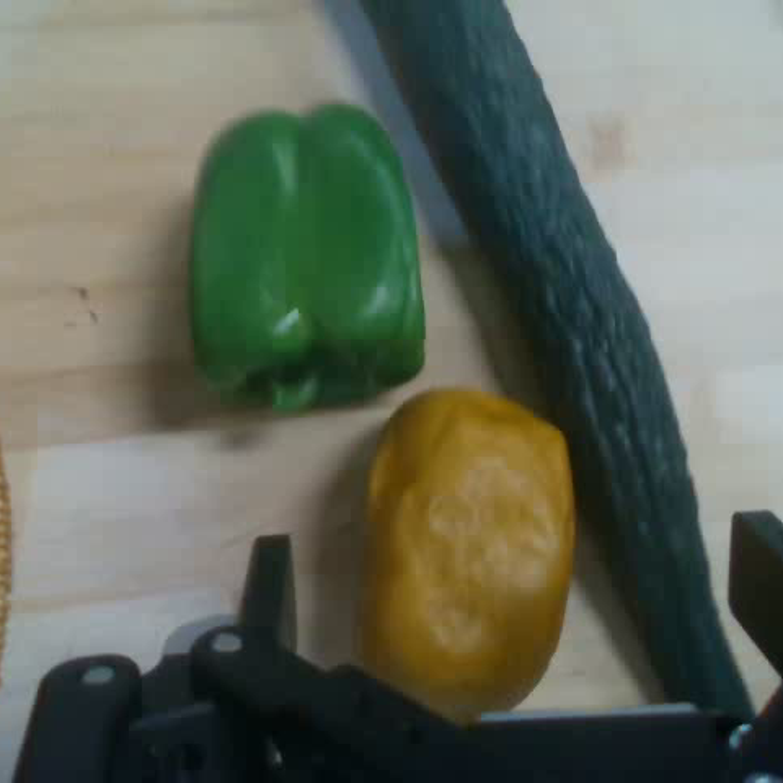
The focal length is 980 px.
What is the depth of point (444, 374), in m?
0.293
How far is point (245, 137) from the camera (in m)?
0.251
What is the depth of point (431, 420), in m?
0.247
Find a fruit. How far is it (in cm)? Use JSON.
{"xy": [467, 545], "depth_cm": 23.2}
